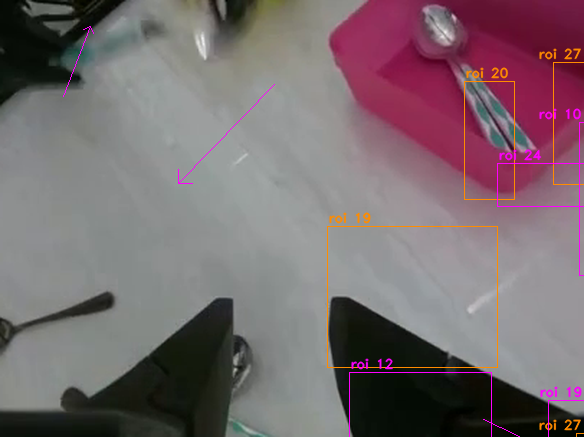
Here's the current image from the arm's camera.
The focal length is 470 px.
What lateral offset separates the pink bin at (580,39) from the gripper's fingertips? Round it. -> 23 cm to the right.
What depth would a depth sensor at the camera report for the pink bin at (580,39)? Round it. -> Approximately 32 cm.
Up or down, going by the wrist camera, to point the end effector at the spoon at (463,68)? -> Up.
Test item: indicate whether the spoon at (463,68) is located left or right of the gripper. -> Right.
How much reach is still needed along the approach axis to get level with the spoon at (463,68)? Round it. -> Approximately 31 cm.
